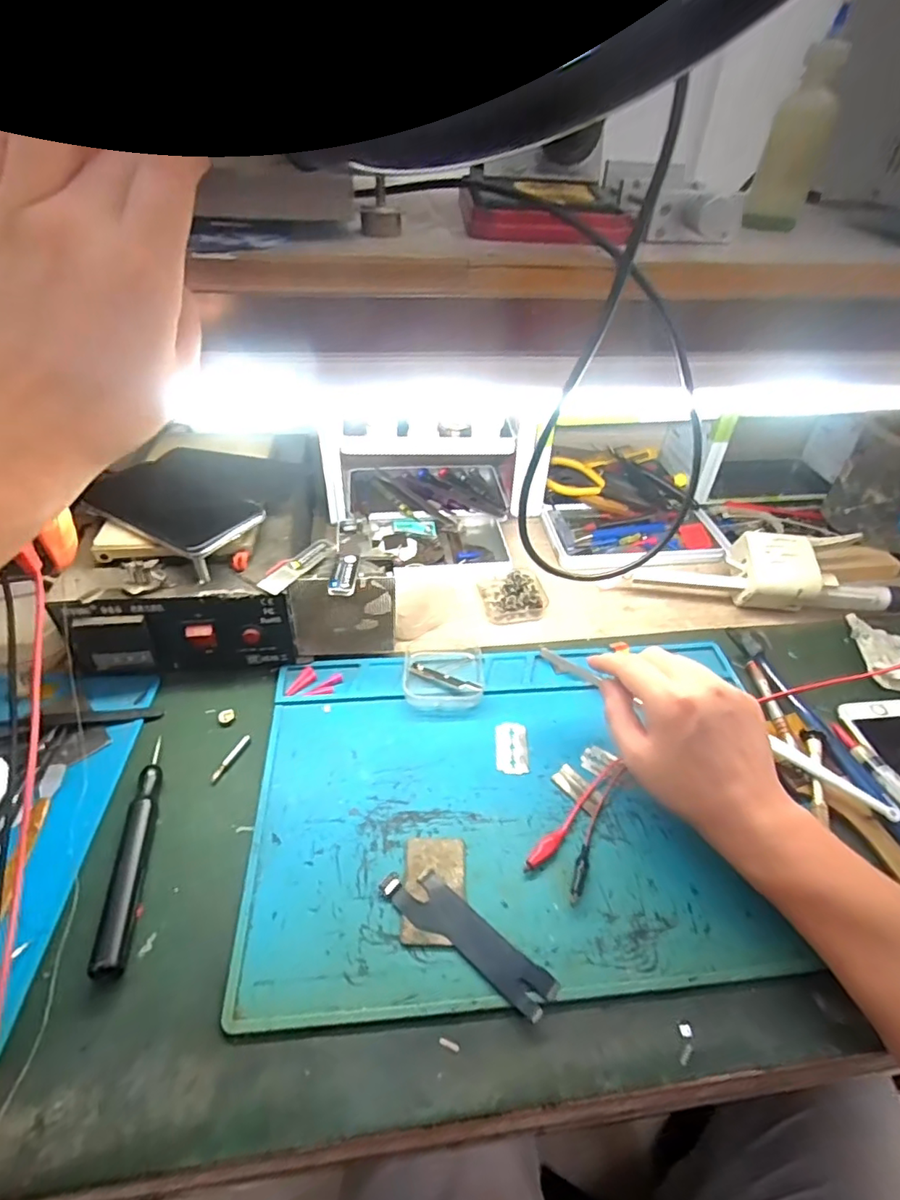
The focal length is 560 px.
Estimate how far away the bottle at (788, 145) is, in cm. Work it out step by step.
Edges: (834, 37), (766, 231)
Physical size ≈ 13.3 cm
Apparent size = √((834 - 766)² + (231 - 37)²) = 206 px
Distance = focal length · physical size / apparent size = 560 · 13.3 / 206 = 36.2 cm
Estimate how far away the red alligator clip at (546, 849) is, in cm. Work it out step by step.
Edges: (565, 826), (527, 872)
Physical size ≈ 3.8 cm
Apparent size = √((565 - 527)² + (872 - 826)²) = 60 px
Distance = focal length · physical size / apparent size = 560 · 3.8 / 60 = 35.5 cm
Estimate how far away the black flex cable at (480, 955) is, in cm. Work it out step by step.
Edges: (387, 877), (543, 1013)
Physical size ≈ 11.8 cm
Apparent size = √((543 - 387)² + (1013 - 877)²) = 207 px
Distance = focal length · physical size / apparent size = 560 · 11.8 / 207 = 31.9 cm
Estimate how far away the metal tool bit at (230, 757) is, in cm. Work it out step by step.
Edges: (250, 736), (210, 783)
Physical size ≈ 4.4 cm
Apparent size = √((250 - 210)² + (783 - 736)²) = 62 px
Distance = focal length · physical size / apparent size = 560 · 4.4 / 62 = 39.7 cm
